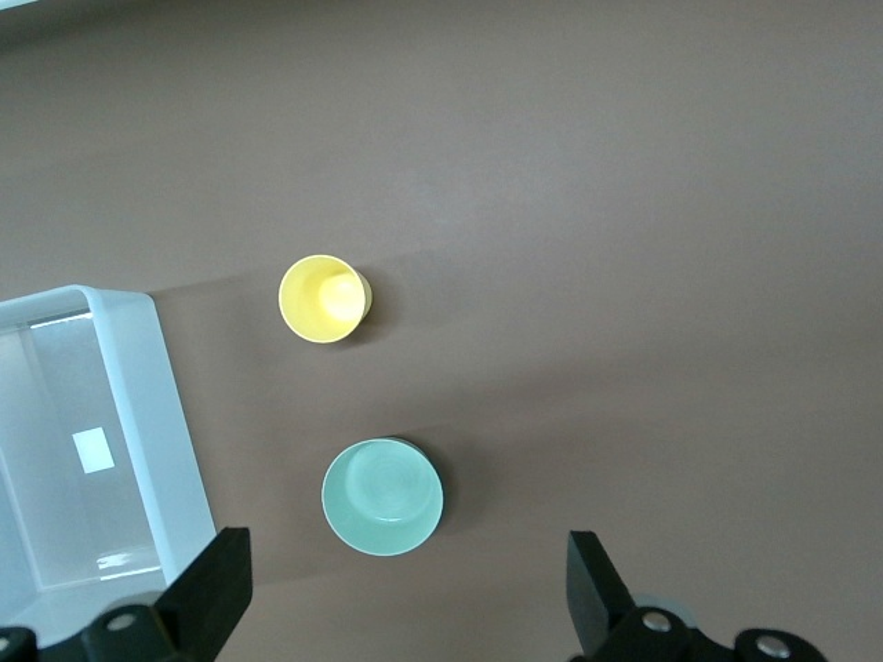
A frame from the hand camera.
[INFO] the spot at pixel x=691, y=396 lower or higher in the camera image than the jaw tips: higher
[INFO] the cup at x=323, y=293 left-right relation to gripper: left
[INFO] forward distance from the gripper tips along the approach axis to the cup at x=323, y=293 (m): 0.38
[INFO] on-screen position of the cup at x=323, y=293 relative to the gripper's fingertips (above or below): above
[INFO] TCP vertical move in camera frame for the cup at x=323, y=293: up
